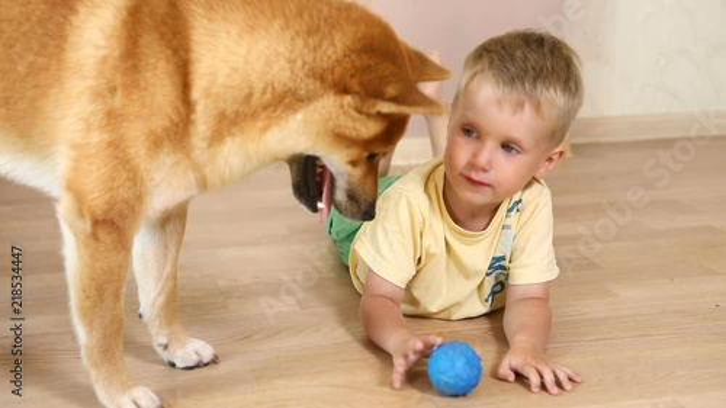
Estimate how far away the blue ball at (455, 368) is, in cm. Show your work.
Edges: (426, 368), (482, 368)
Physical size ≈ 6.8 cm
Size in the image = 482 - 426 = 56 px
Focal length ≈ 1580 px
Distance from the camera = focal length × physical size / size in the image = 1580 × 6.8 / 56 = 191.9 cm
